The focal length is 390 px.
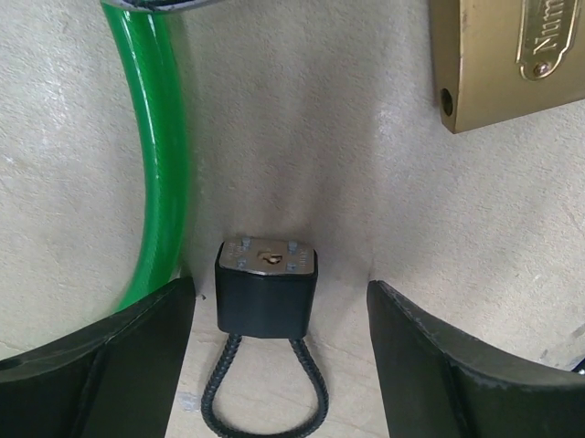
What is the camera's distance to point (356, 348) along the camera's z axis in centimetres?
17.6

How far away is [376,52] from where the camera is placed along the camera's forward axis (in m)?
0.11

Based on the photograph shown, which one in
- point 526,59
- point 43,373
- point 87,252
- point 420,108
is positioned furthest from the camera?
point 87,252

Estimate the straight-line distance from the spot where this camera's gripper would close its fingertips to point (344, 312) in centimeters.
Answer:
3.3

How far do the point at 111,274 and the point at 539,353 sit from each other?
0.20 meters

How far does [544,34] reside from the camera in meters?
0.09

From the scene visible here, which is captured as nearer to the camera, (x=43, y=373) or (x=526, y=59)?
(x=43, y=373)

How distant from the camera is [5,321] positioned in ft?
0.51

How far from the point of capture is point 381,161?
0.410 feet

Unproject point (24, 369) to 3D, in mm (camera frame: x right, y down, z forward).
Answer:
(-45, 25, 66)

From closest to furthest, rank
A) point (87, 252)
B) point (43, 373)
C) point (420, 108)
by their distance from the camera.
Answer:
point (43, 373) < point (420, 108) < point (87, 252)

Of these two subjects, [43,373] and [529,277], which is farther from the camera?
[529,277]

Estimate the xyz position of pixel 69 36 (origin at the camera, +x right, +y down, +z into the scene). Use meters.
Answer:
(-0.057, -0.046, 0.101)

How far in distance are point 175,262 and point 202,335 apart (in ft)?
0.15

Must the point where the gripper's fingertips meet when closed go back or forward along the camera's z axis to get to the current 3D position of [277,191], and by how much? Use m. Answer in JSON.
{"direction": "back", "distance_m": 0.019}

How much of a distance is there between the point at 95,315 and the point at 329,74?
0.13 meters

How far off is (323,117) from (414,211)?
0.157 ft

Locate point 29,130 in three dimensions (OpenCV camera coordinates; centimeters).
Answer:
(-7.6, -2.6, 11.4)

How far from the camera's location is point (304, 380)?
188 millimetres

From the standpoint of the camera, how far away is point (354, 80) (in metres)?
0.11

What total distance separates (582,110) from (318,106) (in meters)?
0.08

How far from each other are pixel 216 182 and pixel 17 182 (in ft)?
0.20

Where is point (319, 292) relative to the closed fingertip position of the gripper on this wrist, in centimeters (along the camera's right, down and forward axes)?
(1.6, 0.4, 0.8)

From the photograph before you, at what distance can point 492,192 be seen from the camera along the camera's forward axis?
0.13 metres

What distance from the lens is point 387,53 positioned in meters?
0.11

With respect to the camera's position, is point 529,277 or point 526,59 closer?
point 526,59

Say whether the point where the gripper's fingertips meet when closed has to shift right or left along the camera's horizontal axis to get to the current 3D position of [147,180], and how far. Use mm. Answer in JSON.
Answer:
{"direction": "left", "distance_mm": 37}
